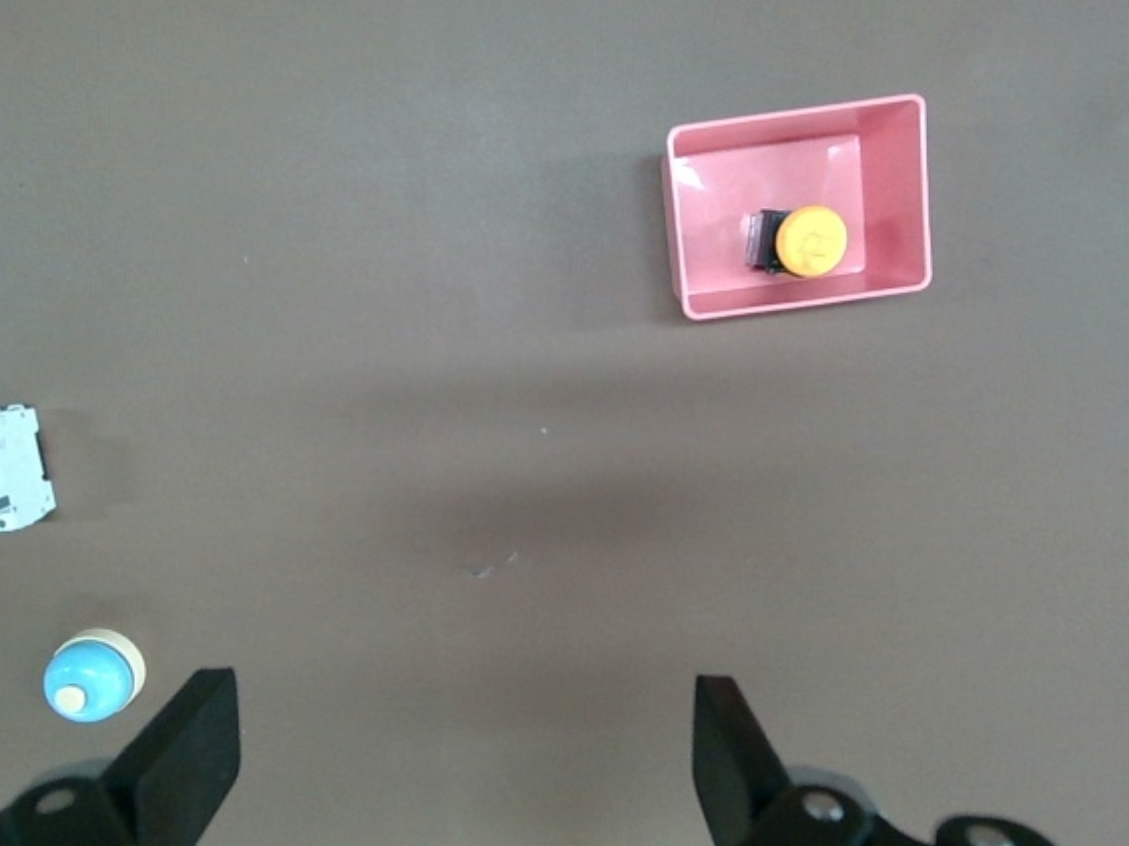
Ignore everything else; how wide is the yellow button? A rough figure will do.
around 0.04 meters

